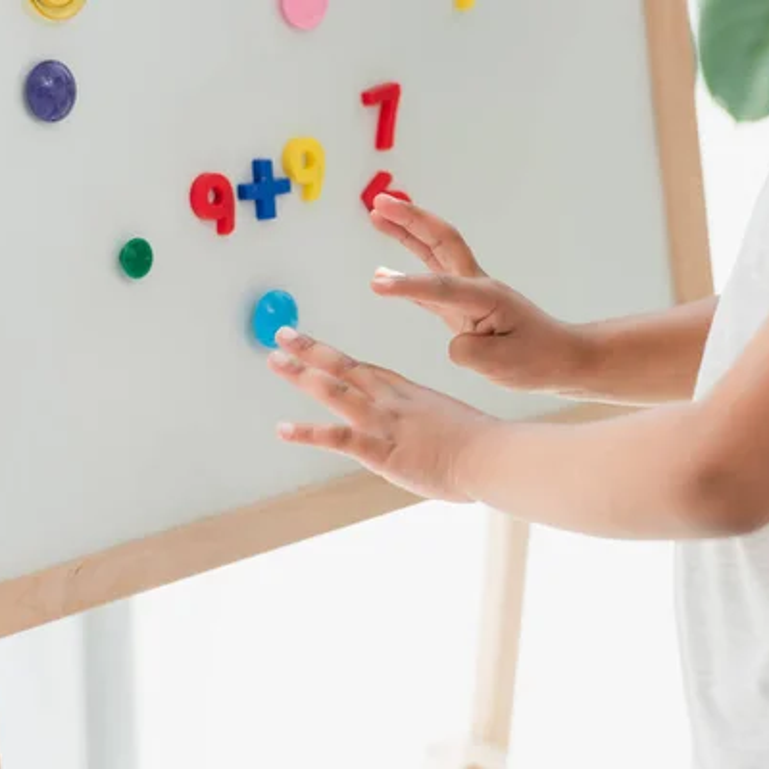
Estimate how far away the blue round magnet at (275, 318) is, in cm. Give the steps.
Opposite edges: (273, 289), (273, 348)
Physical size ~ 3.2 cm
Apparent size = 348 - 289 = 59 px
Focal length ~ 2720 px
Depth = focal length * physical size / apparent size = 2720 * 3.2 / 59 = 147.5 cm
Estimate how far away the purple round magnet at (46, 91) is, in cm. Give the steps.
Opposite edges: (49, 59), (49, 123)
Physical size ~ 3.3 cm
Apparent size = 123 - 59 = 64 px
Depth = focal length * physical size / apparent size = 2720 * 3.3 / 64 = 140.2 cm
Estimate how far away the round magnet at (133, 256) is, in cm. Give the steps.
Opposite edges: (135, 237), (135, 280)
Physical size ~ 2.2 cm
Apparent size = 280 - 237 = 43 px
Depth = focal length * physical size / apparent size = 2720 * 2.2 / 43 = 139.2 cm
